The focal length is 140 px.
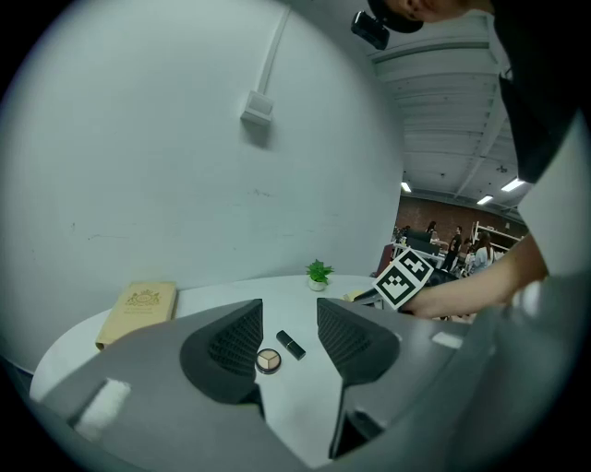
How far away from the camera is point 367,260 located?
1230 millimetres

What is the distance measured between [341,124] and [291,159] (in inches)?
15.91

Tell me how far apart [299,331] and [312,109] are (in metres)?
0.798

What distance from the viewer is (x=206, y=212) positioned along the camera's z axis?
0.365 m

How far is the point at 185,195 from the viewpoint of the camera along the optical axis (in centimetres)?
31.8

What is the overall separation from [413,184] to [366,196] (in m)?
5.580

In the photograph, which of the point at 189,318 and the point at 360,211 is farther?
the point at 360,211

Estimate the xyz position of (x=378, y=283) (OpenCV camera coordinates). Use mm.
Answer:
(156, 90, 221)

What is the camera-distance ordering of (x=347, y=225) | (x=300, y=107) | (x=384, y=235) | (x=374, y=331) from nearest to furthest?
(x=374, y=331)
(x=300, y=107)
(x=347, y=225)
(x=384, y=235)

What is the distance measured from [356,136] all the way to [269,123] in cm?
59.6

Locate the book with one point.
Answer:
(138, 311)

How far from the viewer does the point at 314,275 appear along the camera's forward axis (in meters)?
0.465

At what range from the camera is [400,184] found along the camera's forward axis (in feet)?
4.867

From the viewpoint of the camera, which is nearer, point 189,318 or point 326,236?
point 189,318

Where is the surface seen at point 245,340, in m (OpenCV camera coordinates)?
(-0.029, 0.066, 0.071)

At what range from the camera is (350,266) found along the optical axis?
1.019 meters

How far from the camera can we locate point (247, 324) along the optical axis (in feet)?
0.246

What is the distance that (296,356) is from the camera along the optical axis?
0.754 feet
